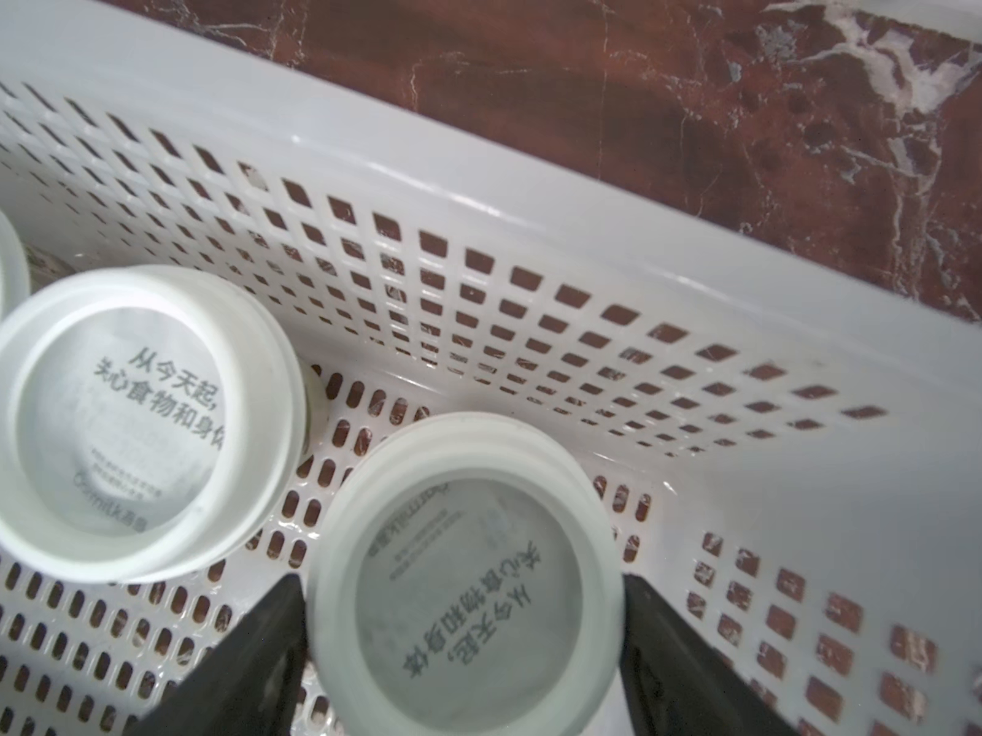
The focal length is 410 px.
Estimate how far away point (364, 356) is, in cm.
17.0
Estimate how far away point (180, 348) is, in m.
0.097
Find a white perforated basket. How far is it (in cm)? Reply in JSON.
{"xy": [809, 438], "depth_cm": 10.3}
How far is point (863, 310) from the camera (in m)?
0.069
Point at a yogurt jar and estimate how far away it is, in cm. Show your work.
Position in the image: (465, 584)
Edges: (310, 574), (620, 574)
Apparent size = 620 - 310 = 310 px
Actual size ~ 6.2 cm
Distance = focal length * actual size / apparent size = 410 * 6.2 / 310 = 8.2 cm
